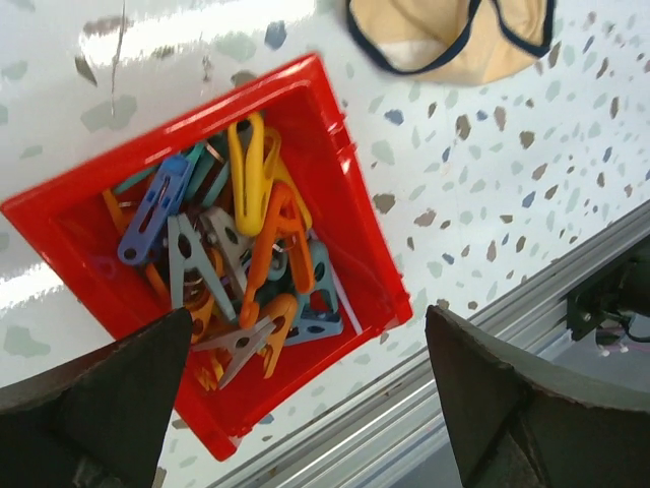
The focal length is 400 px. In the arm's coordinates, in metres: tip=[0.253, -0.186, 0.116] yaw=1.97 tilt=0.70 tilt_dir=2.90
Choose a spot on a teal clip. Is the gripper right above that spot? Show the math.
Teal clip: at (181, 234)
Going straight down, the gripper lands at: (265, 269)
Error right in the picture ≈ -0.034 m
Error up in the picture ≈ 0.018 m
Picture right, in the arm's axes = (cos(yaw), sin(yaw)) = (cos(1.97), sin(1.97)) = (-0.389, 0.921)
Picture up, in the arm's axes = (-sin(yaw), cos(yaw)) = (-0.921, -0.389)
Move = error right × picture right + error up × picture up = -0.034 × (-0.389, 0.921) + 0.018 × (-0.921, -0.389) = (-0.003, -0.038) m
New position = tip + move = (0.253, -0.186) + (-0.003, -0.038) = (0.250, -0.224) m
Distance to move = √((-0.003)² + (-0.038)²) = 0.038 m
Lined up (within 0.02 m)? 0.038 ≥ 0.02, so no
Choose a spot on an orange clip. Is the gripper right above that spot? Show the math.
Orange clip: at (282, 224)
Going straight down, the gripper lands at: (265, 269)
Error right in the picture ≈ 0.013 m
Error up in the picture ≈ 0.020 m
Picture right, in the arm's axes = (cos(yaw), sin(yaw)) = (cos(1.97), sin(1.97)) = (-0.389, 0.921)
Picture up, in the arm's axes = (-sin(yaw), cos(yaw)) = (-0.921, -0.389)
Move = error right × picture right + error up × picture up = 0.013 × (-0.389, 0.921) + 0.020 × (-0.921, -0.389) = (-0.023, 0.004) m
New position = tip + move = (0.253, -0.186) + (-0.023, 0.004) = (0.230, -0.182) m
Distance to move = √((-0.023)² + 0.004²) = 0.023 m
Lined up (within 0.02 m)? 0.023 ≥ 0.02, so no
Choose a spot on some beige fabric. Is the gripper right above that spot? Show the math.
Beige fabric: at (411, 31)
Going straight down, the gripper lands at: (265, 269)
Error right in the picture ≈ 0.121 m
Error up in the picture ≈ 0.126 m
Picture right, in the arm's axes = (cos(yaw), sin(yaw)) = (cos(1.97), sin(1.97)) = (-0.389, 0.921)
Picture up, in the arm's axes = (-sin(yaw), cos(yaw)) = (-0.921, -0.389)
Move = error right × picture right + error up × picture up = 0.121 × (-0.389, 0.921) + 0.126 × (-0.921, -0.389) = (-0.163, 0.062) m
New position = tip + move = (0.253, -0.186) + (-0.163, 0.062) = (0.090, -0.124) m
Distance to move = √((-0.163)² + 0.062²) = 0.174 m
Lined up (within 0.02 m)? 0.174 ≥ 0.02, so no
